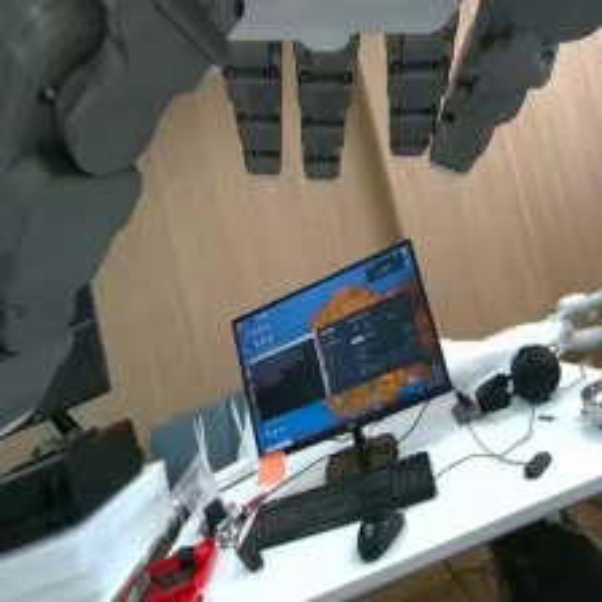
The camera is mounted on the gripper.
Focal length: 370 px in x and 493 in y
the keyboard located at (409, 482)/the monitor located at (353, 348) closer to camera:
the keyboard
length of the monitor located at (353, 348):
54.6 centimetres
